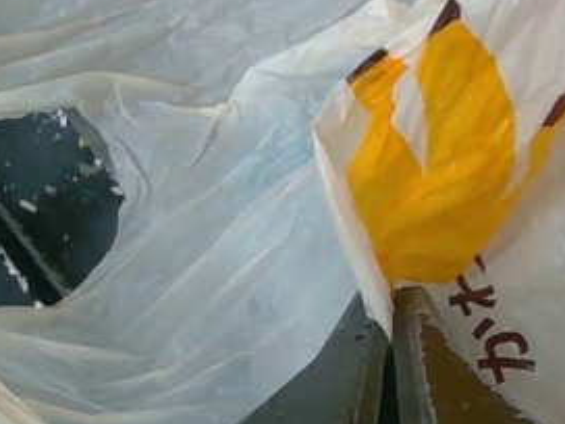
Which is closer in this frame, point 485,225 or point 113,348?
point 485,225

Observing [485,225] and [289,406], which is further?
[485,225]

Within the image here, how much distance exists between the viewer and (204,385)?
192 mm

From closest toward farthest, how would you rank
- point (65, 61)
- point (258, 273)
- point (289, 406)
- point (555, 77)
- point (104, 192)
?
1. point (289, 406)
2. point (555, 77)
3. point (258, 273)
4. point (65, 61)
5. point (104, 192)

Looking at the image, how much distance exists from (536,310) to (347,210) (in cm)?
4.1

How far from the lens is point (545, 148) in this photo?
0.411 ft

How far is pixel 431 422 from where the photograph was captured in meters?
0.087

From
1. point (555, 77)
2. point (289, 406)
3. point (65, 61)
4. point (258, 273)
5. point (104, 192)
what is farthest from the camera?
point (104, 192)

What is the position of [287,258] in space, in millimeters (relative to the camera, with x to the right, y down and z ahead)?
(2, 10, 188)

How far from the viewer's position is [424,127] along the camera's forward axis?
0.119 meters

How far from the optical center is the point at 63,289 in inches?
9.79

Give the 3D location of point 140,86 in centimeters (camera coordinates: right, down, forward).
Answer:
(-3.4, -3.1, 22.5)

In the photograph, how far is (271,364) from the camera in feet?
0.602

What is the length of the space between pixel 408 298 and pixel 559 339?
0.028 m

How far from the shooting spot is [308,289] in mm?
180

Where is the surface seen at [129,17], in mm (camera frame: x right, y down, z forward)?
(-36, -47, 224)

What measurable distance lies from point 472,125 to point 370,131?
1.4cm

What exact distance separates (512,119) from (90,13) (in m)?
0.134

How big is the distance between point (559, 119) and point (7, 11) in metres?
0.148

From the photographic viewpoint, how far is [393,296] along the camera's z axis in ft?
0.448

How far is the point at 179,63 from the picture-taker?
224mm

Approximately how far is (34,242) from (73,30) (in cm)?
6.2
